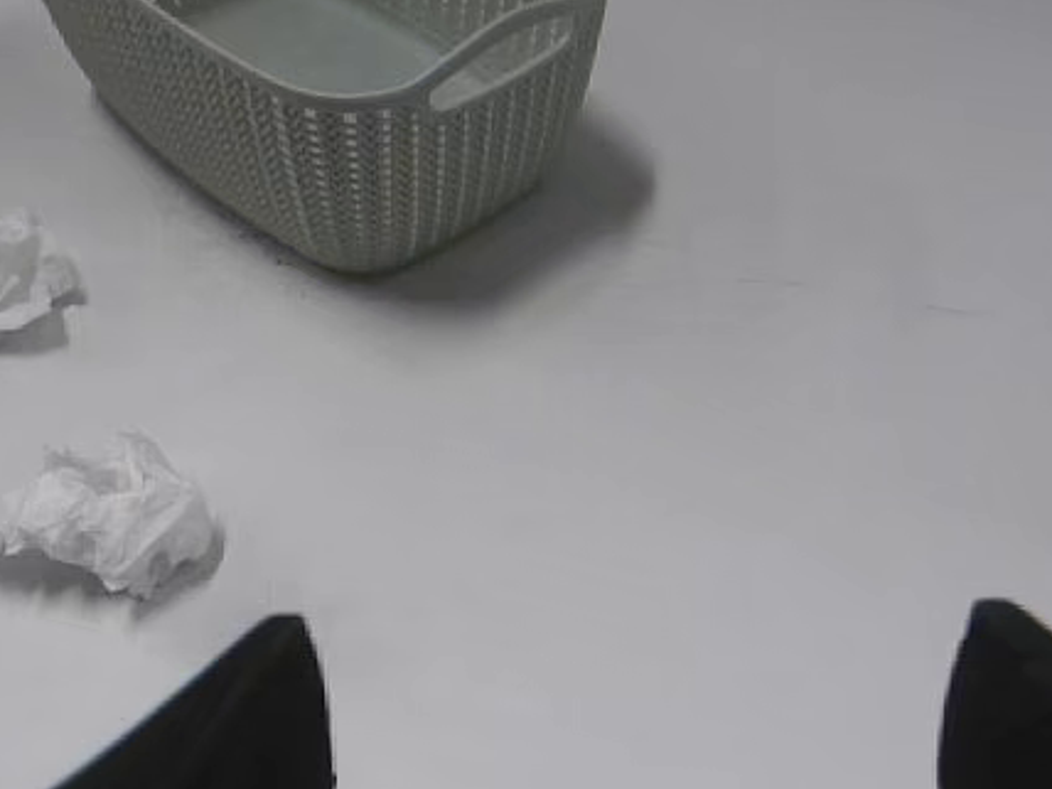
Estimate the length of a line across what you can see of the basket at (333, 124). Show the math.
Physical span ≈ 18.6 cm
Opposite edges: (97, 93), (583, 93)
Span in pixels = 583 - 97 = 486 px
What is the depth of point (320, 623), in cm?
35.6
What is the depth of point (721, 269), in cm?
46.7
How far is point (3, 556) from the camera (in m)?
0.360
